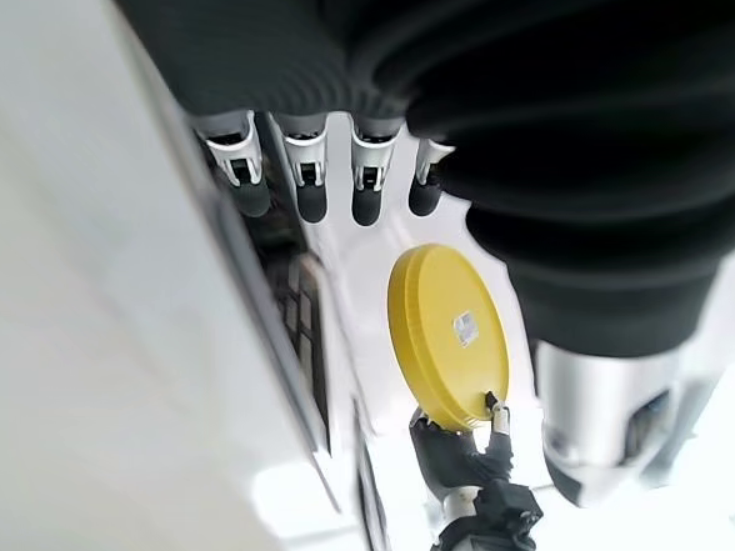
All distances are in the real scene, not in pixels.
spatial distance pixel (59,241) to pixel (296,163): 3.0 in.
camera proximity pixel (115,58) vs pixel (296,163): Pixel (115,58).
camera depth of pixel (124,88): 4.2 in.
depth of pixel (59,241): 3.6 in.
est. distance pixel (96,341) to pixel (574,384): 4.7 in.
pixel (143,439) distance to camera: 5.1 in.
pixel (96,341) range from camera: 4.2 in.
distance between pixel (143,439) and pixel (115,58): 4.6 in.
